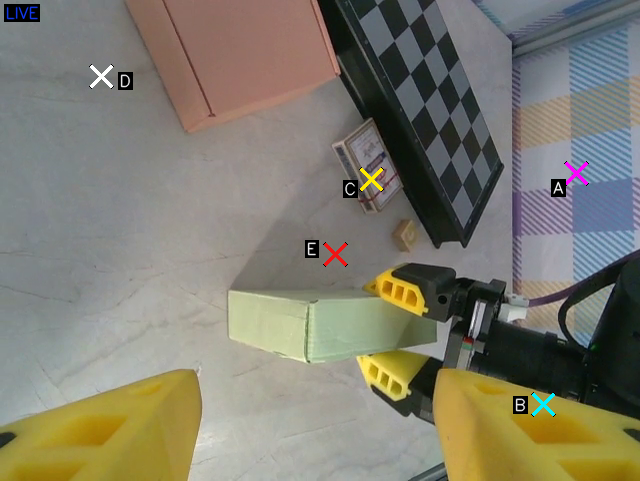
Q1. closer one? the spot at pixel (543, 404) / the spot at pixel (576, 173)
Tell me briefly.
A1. Should be the spot at pixel (543, 404).

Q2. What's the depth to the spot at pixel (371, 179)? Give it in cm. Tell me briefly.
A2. Estimated at 42.3 cm.

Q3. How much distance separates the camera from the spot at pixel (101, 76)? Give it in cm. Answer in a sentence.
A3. Its depth is about 26.8 cm.

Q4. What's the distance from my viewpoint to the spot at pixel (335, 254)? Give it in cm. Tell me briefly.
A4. 40.9 cm or so.

